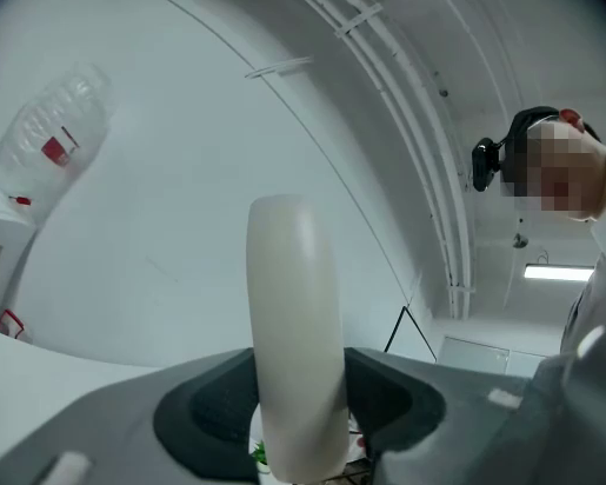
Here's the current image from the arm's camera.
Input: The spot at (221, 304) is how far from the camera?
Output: Looks like 67.6 cm.
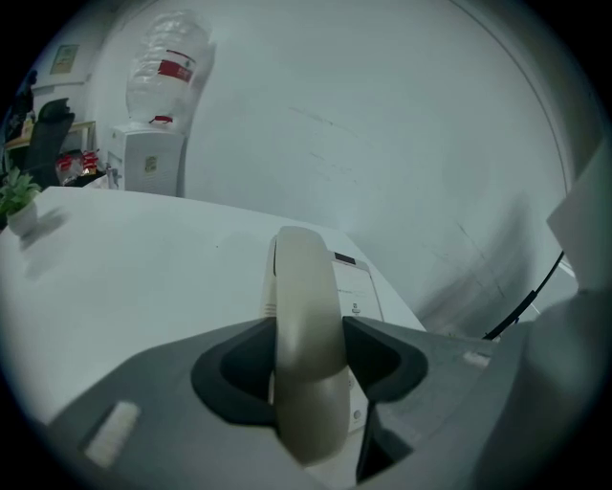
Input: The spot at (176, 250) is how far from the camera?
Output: Looks like 15.4 cm.
